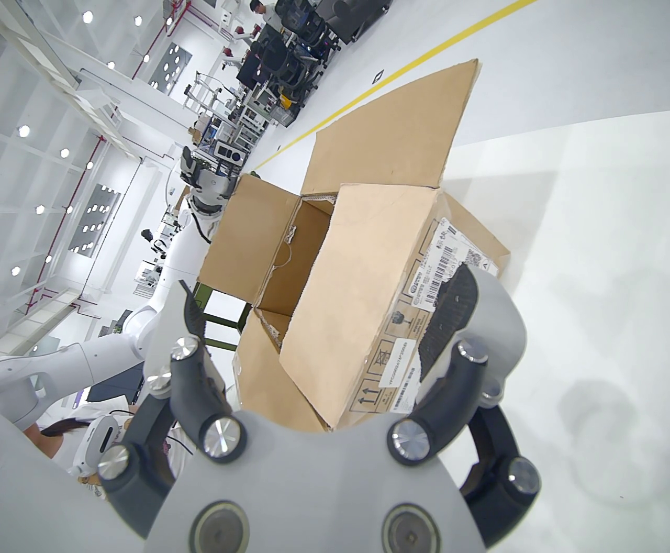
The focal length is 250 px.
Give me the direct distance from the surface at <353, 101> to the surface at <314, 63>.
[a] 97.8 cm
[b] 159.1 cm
b

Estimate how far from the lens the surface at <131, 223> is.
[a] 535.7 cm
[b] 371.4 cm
a

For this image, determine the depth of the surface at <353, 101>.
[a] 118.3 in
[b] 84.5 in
b

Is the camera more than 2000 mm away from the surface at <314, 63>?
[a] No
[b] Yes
b

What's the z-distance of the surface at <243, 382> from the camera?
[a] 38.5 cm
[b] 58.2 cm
a

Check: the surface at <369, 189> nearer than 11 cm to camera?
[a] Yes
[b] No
b

